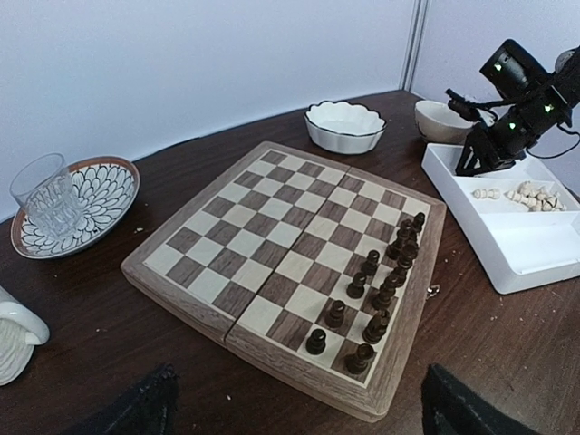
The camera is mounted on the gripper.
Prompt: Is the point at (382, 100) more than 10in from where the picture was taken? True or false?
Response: True

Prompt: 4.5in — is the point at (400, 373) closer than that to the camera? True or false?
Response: False

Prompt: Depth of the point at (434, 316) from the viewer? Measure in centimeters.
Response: 28.4cm

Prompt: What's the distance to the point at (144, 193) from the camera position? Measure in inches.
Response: 15.8in

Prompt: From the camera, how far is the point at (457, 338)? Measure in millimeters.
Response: 266mm

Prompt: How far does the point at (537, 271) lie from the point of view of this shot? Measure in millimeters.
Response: 281mm

